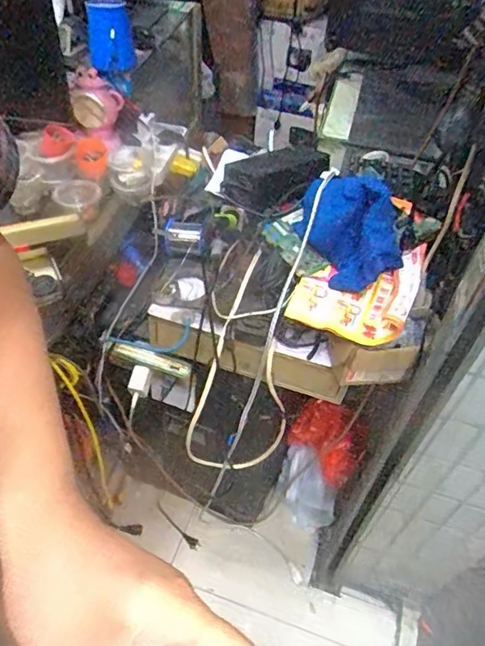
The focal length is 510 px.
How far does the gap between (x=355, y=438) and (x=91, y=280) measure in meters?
0.608

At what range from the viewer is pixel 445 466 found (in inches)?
31.46

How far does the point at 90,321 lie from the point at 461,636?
133.2cm

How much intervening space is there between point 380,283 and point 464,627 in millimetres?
1225

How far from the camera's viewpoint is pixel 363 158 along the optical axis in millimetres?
907

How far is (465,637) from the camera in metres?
1.401

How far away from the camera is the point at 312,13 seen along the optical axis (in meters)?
2.103

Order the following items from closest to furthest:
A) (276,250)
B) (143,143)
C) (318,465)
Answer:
1. (276,250)
2. (143,143)
3. (318,465)

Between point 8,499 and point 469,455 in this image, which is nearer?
point 8,499

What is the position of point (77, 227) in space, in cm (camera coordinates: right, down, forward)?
(-28.2, -16.3, 86.8)

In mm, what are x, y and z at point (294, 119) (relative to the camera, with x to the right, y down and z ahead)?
(246, -953, 2394)

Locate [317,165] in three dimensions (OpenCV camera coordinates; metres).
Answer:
(0.125, -0.261, 0.849)

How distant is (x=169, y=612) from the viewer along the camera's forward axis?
24.2 cm

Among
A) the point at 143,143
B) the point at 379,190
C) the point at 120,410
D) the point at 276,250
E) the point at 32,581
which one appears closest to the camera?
the point at 32,581

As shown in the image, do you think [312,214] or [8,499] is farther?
[312,214]

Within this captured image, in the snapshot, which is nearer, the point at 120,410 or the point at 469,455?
the point at 469,455

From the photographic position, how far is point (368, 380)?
0.746m

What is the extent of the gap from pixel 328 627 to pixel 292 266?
3.169ft

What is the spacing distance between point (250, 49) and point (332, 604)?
2.509m

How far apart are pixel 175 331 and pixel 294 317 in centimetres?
21.8

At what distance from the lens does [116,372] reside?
1.002m

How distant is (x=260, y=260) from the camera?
794mm

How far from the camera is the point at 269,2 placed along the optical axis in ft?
7.728
